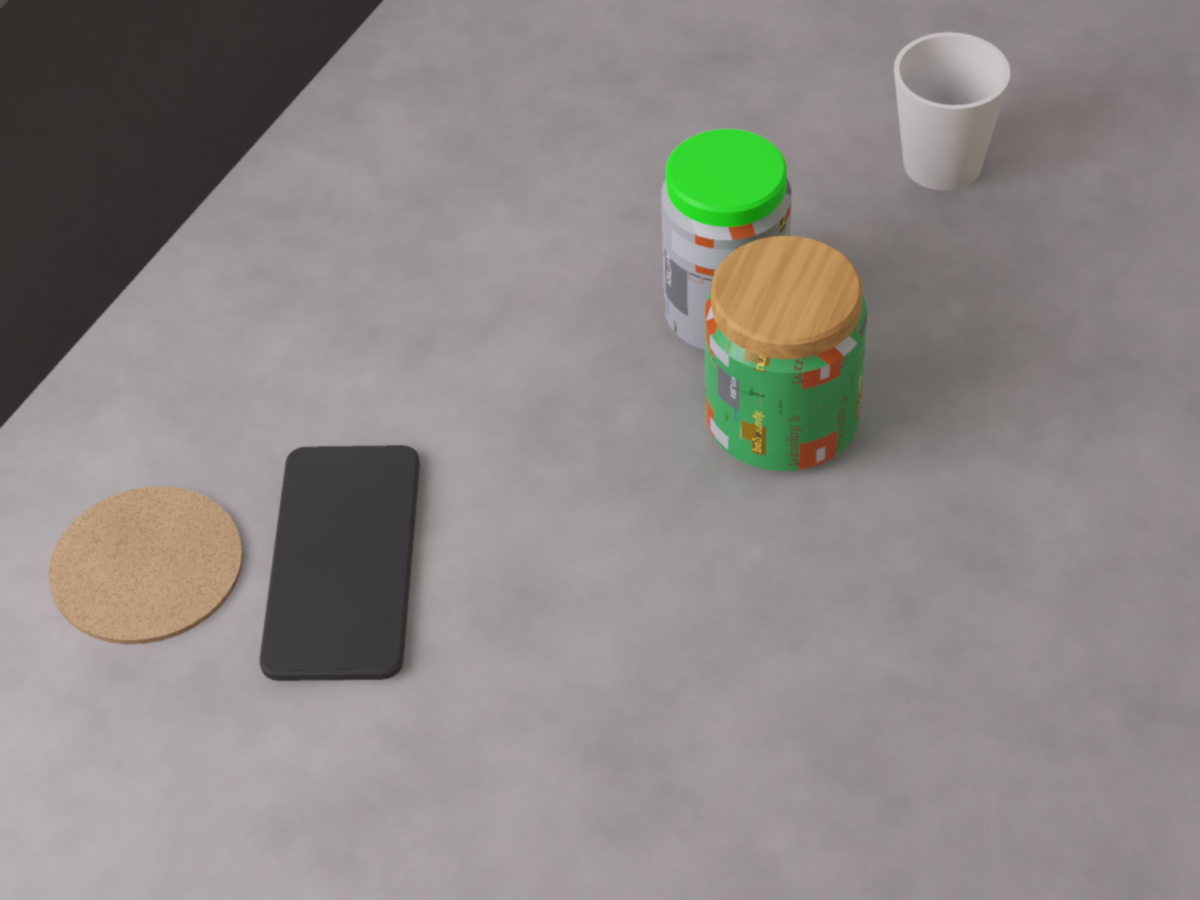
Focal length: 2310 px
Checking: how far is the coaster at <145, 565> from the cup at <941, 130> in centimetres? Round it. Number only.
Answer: 53
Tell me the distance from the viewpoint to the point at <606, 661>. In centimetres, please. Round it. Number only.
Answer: 120
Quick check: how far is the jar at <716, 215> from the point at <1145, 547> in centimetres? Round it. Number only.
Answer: 29
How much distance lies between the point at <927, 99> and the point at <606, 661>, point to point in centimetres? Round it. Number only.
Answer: 44
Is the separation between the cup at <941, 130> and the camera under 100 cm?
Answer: No
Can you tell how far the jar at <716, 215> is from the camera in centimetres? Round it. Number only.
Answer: 124
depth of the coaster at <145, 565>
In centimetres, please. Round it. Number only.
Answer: 124
